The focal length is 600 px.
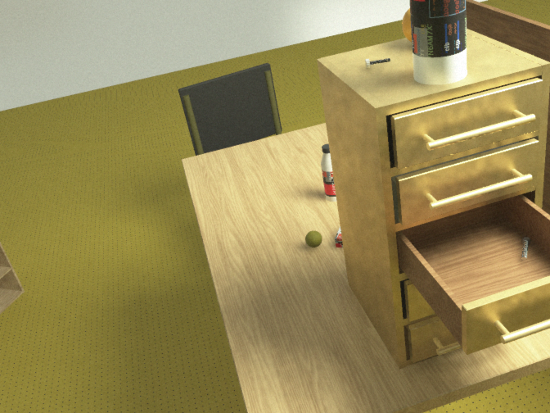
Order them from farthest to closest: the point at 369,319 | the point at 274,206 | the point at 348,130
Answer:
the point at 274,206 → the point at 369,319 → the point at 348,130

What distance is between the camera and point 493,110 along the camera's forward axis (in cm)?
83.9

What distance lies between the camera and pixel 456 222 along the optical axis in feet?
3.34

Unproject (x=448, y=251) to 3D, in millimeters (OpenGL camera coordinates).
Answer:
(285, -75, -974)

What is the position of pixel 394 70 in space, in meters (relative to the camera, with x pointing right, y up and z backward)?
(0.185, 0.212, -0.924)

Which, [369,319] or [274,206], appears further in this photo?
[274,206]

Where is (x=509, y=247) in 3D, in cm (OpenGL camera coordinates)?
(38.0, -6.7, -95.5)

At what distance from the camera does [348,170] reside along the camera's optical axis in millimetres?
1029

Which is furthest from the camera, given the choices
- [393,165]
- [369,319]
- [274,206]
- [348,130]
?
[274,206]

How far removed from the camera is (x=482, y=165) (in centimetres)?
88.0

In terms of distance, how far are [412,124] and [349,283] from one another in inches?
20.68

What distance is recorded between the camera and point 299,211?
1576 millimetres

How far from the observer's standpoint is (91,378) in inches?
94.03

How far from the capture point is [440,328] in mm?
1016

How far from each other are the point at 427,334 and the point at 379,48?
498 mm

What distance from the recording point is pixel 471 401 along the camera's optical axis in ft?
6.43

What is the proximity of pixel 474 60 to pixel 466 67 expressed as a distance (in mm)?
68

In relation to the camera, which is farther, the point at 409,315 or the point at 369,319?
the point at 369,319

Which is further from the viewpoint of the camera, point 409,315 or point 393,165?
point 409,315

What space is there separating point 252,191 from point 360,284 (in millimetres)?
621

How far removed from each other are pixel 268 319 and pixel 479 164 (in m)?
0.56

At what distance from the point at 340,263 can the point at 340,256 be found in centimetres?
2.8

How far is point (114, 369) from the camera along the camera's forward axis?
7.898 feet
